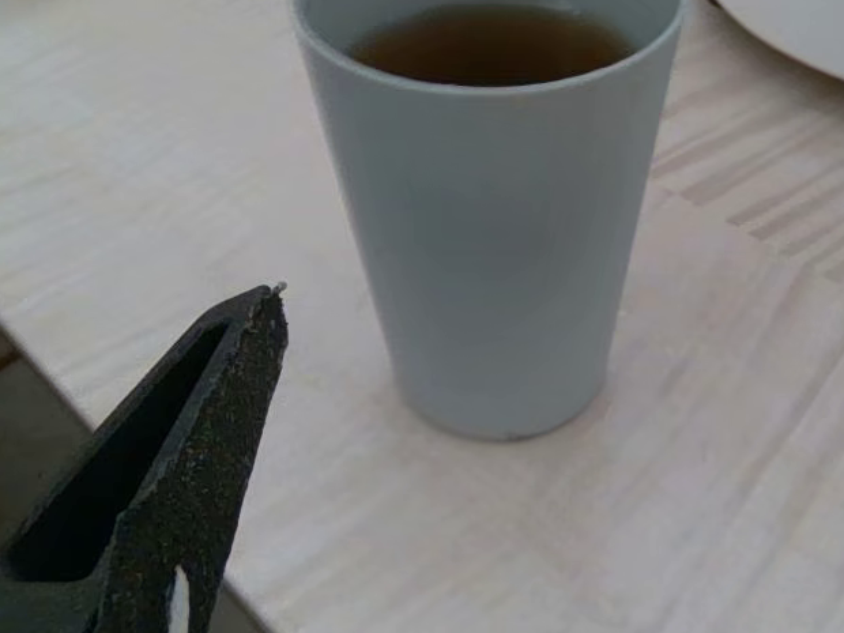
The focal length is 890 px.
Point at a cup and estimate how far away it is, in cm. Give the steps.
Position in the image: (489, 166)
Opposite edges: (323, 129), (641, 199)
Size in pixels = sqrt((641 - 323)**2 + (199 - 129)**2) = 326 px
Real size ~ 7.0 cm
Distance from the camera = focal length * real size / size in pixels = 890 * 7.0 / 326 = 19.1 cm
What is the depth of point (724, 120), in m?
0.341
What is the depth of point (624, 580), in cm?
21.2
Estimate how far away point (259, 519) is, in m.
0.226
